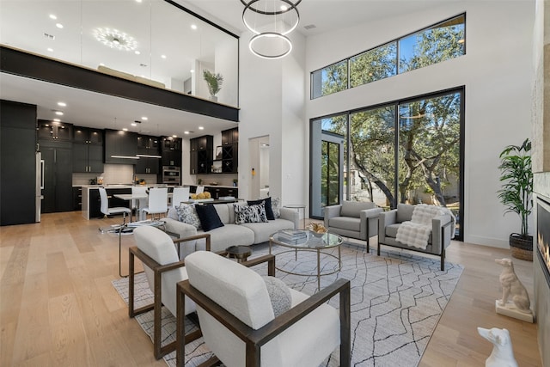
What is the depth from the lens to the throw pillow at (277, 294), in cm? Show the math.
Edges: (265, 275), (278, 316)
Actual size parallel to the image plane ≈ 20.6 cm
Size in the image = √((278 − 265)² + (316 − 275)²) = 43 px
Focal length ≈ 240 px
Depth = focal length × actual size / size in the image = 240 × 20.6 / 43 = 115.0 cm
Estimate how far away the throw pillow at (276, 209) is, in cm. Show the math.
Edges: (275, 197), (276, 218)
Actual size parallel to the image plane ≈ 39.2 cm
Size in the image = √((276 − 275)² + (218 − 197)²) = 21 px
Depth = focal length × actual size / size in the image = 240 × 39.2 / 21 = 448.0 cm
